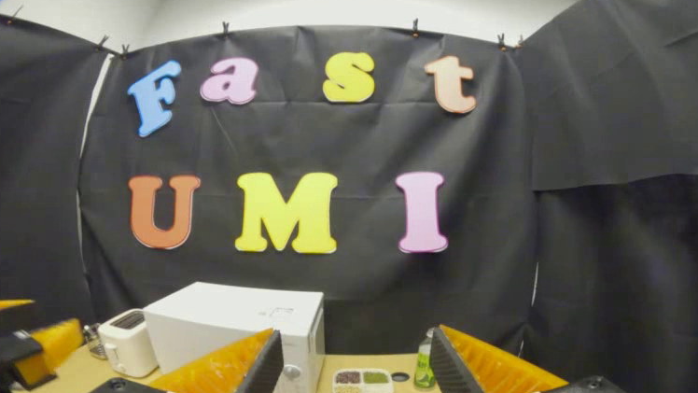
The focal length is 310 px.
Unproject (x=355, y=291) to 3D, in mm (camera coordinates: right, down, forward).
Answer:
(25, 371, 980)

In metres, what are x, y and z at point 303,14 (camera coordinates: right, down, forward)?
(-0.201, -0.942, 1.105)

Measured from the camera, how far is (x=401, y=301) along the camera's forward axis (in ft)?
3.19

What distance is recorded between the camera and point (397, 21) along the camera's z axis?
1.11 m

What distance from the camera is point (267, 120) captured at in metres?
1.02

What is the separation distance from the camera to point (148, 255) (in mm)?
936

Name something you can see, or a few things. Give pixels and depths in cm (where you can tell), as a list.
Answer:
- small green bottle (423, 362)
- white divided dish (362, 383): 65.8 cm
- white toaster (129, 341): 50.3 cm

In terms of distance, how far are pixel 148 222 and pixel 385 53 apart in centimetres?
117.5

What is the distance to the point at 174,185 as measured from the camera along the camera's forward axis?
96.7cm

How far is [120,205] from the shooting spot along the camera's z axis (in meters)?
0.94

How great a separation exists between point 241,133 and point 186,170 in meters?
0.26

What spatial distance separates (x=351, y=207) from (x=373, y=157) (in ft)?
0.70

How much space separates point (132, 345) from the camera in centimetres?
50.7

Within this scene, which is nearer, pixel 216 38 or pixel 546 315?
pixel 546 315

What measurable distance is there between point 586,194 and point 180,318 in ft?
3.93

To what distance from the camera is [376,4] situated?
1.12 meters
